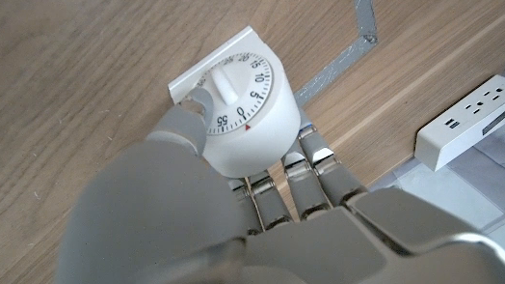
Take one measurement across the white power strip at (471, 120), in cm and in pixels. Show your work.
True size: about 7.4 cm
Opposite edges: (457, 101), (483, 137)
Size in the image = sqrt((483 - 457)^2 + (137 - 101)^2) = 44 px
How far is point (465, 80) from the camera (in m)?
0.32
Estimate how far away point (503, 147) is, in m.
0.38
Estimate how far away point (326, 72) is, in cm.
21.9
